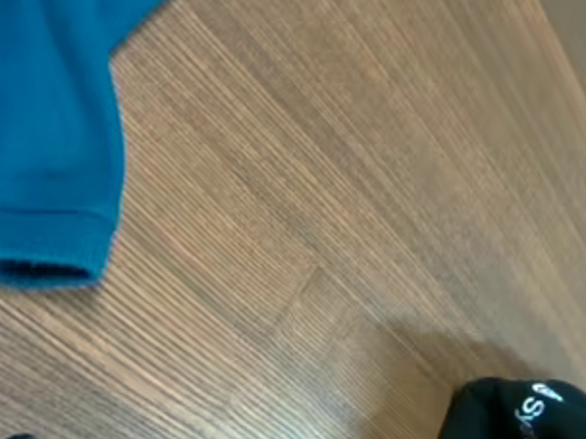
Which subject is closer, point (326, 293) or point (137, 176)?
point (137, 176)

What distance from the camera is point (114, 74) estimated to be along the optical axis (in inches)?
9.61

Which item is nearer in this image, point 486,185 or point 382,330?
point 382,330

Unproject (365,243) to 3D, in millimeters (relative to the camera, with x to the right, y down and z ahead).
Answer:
(38, 13, 321)

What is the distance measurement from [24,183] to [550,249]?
358mm

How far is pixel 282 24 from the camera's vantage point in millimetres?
296

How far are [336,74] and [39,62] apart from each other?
0.493ft

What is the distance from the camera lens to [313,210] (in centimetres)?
30.1

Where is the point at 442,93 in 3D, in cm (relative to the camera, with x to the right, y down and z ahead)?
(8.9, -7.5, 36.6)

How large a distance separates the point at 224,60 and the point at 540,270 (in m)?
0.274

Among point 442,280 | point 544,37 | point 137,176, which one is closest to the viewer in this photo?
point 137,176

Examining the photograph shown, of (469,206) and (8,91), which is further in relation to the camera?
(469,206)

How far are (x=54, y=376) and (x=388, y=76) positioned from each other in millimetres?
220

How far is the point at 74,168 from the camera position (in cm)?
20.8

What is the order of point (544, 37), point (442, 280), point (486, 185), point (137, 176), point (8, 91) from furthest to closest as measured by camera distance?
point (544, 37)
point (486, 185)
point (442, 280)
point (137, 176)
point (8, 91)

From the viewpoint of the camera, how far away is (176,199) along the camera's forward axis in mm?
257

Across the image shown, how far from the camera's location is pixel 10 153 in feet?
0.659

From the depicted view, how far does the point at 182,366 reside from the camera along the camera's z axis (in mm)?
254

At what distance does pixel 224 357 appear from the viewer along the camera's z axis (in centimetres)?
26.6

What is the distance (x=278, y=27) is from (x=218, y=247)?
0.349ft

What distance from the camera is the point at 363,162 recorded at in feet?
1.061

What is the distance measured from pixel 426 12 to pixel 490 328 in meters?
0.197

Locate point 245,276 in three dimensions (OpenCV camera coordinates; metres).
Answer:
(-0.020, 0.025, 0.275)
